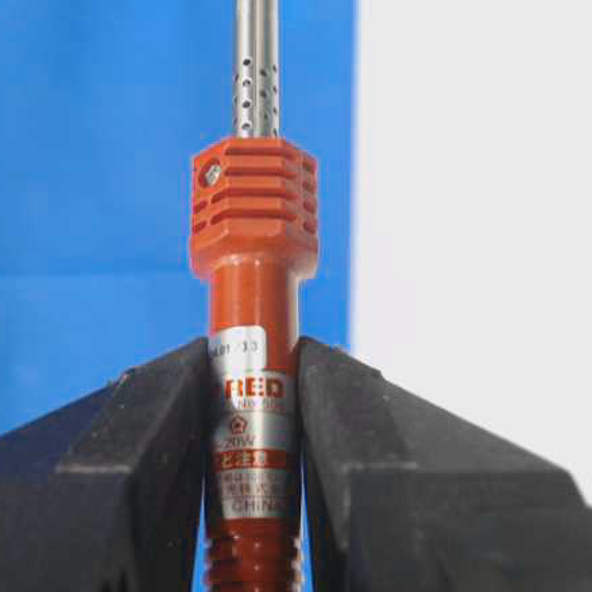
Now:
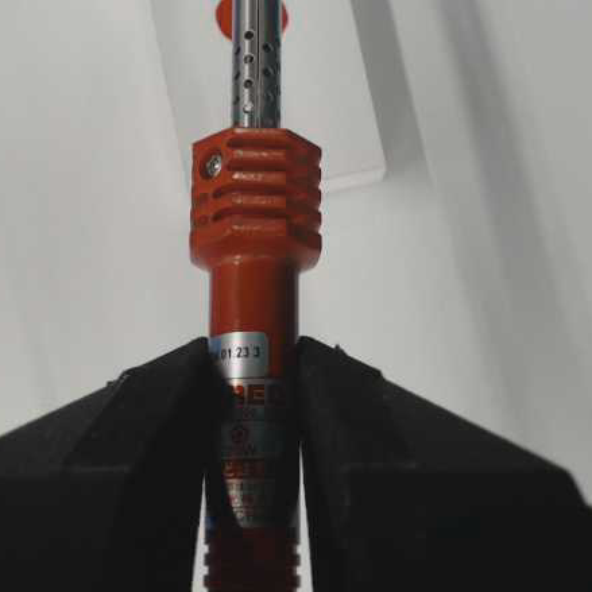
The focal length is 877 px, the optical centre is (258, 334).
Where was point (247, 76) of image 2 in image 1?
moved
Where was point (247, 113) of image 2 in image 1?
moved
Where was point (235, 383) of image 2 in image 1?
moved
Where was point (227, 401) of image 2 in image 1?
moved
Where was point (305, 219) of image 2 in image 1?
moved
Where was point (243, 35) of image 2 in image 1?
moved
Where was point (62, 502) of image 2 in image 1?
on the gripper
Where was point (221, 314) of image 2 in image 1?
moved
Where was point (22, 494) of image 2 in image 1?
on the gripper
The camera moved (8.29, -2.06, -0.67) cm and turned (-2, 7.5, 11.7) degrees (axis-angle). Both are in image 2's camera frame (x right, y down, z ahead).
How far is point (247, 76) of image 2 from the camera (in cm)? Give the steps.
Match in image 1: it moved, so can't triangulate
Estimated depth ~ 15.6 cm
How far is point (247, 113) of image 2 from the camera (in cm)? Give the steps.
Match in image 1: it moved, so can't triangulate
Estimated depth ~ 15.5 cm
